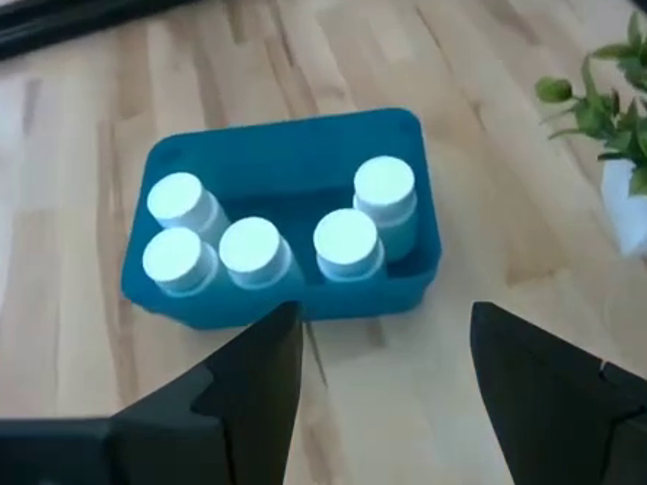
Am I right that pixel [197, 73] is closer to the camera than pixel [434, 225], or not? Answer: nope
Of the two, pixel [276, 385] and pixel [452, 131], which one is farther back? Answer in a sentence. Answer: Looking at pixel [276, 385] and pixel [452, 131], the one further back is pixel [452, 131].
How much farther than pixel [378, 427] is pixel [488, 127] from the camera? Roughly is fine. Answer in a sentence. Answer: The front-to-back separation from pixel [378, 427] back to pixel [488, 127] is 9 cm.
